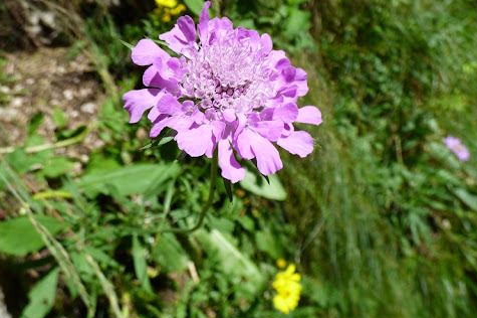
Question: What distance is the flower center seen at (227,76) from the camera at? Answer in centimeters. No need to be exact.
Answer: 11 cm

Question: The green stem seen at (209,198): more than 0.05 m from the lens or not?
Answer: yep

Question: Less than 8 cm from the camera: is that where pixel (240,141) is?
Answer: nope

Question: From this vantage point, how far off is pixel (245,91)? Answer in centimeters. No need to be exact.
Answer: 12 cm

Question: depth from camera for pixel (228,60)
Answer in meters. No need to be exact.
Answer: 0.12 m

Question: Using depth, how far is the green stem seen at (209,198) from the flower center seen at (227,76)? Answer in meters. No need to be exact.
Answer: 0.03 m

